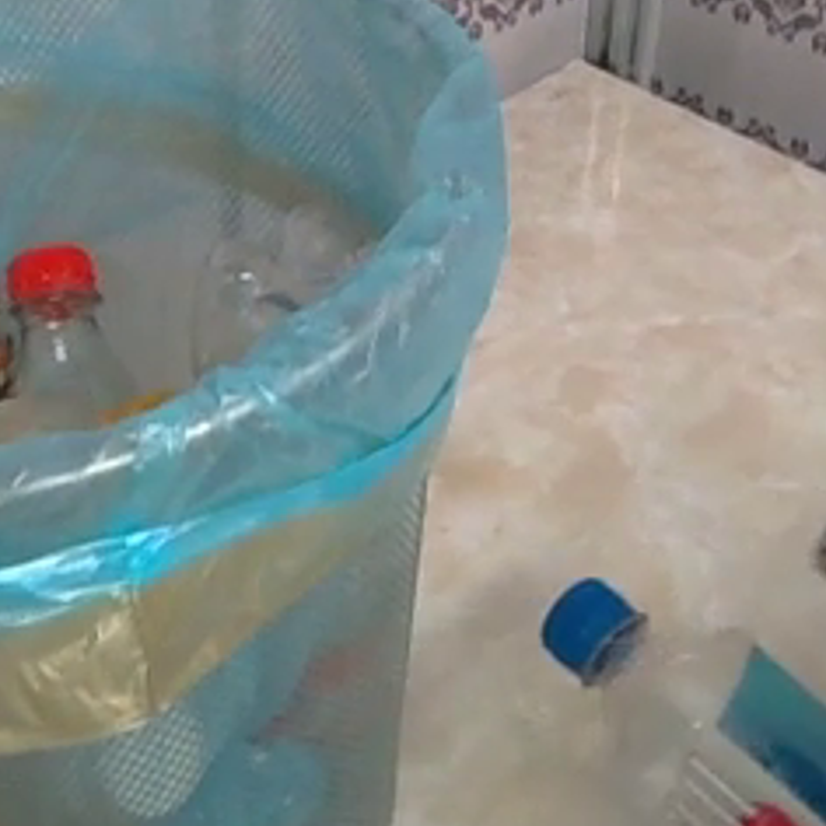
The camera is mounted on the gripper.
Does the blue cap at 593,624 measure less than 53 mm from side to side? Yep.
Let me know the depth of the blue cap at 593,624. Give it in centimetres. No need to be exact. 45 cm.
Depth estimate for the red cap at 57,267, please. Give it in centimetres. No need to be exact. 48 cm.
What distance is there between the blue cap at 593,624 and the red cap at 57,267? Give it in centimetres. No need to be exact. 22 cm.
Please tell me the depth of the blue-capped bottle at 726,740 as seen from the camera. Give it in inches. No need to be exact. 16 in.
